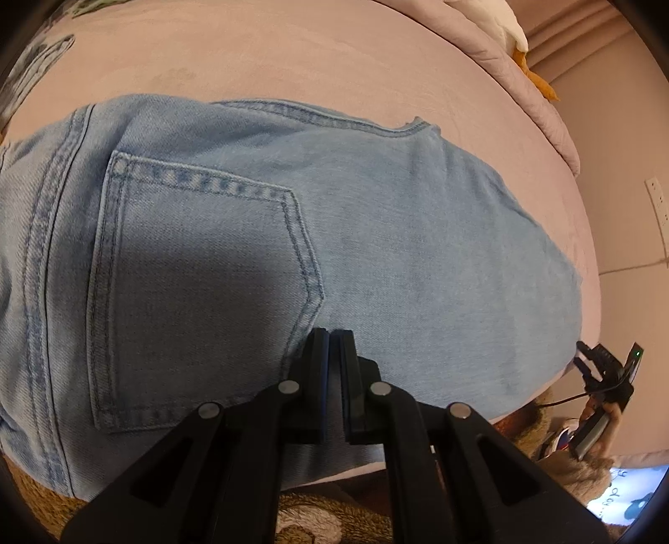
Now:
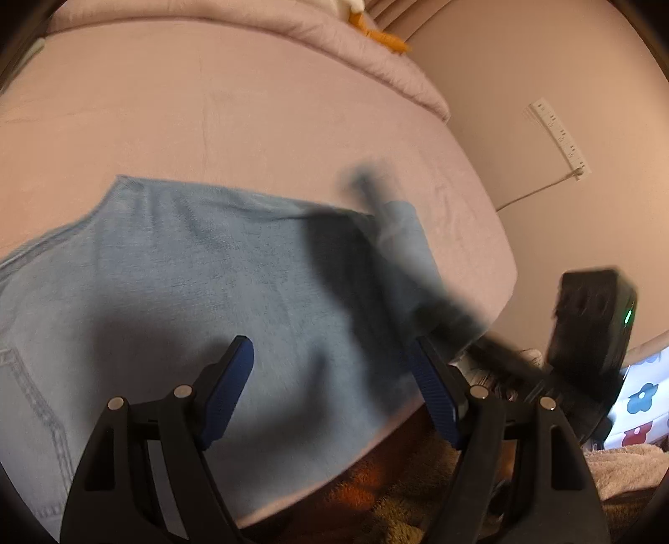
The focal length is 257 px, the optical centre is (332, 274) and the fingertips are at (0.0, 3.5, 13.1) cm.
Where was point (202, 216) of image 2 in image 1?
[482, 183]
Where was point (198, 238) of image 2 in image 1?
[476, 196]
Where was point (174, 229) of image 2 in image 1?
[462, 180]
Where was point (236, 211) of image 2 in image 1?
[496, 190]
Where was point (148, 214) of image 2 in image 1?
[443, 158]
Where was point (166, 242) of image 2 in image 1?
[455, 186]
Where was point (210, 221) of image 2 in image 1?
[485, 189]
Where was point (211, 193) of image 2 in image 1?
[487, 168]
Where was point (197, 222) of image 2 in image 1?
[479, 185]
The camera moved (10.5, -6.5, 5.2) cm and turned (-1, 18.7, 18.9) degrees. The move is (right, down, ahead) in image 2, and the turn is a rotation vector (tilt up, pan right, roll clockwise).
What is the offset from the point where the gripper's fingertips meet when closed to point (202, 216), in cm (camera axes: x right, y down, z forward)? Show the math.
Same point in image 1: (482, 183)
Lens distortion: too large to triangulate
Estimated depth ≈ 12.9 cm
Right of the camera ≈ -7.3 cm
Down from the camera ≈ -3.2 cm
Offset = (right, down, depth) − fingertips = (-7.3, -3.2, 12.9) − (0.0, 3.5, 13.1) = (-7.3, -6.7, -0.2) cm
Would closing now pinch that exact spot? no
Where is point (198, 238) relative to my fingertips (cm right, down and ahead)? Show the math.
Same point in image 1: (476, 196)
Lens distortion: too large to triangulate
Estimated depth ≈ 13.6 cm
Right of the camera ≈ -7.9 cm
Down from the camera ≈ -2.1 cm
Offset = (right, down, depth) − fingertips = (-7.9, -2.1, 13.6) − (0.0, 3.5, 13.1) = (-7.9, -5.6, 0.5) cm
Would closing now pinch that exact spot? no
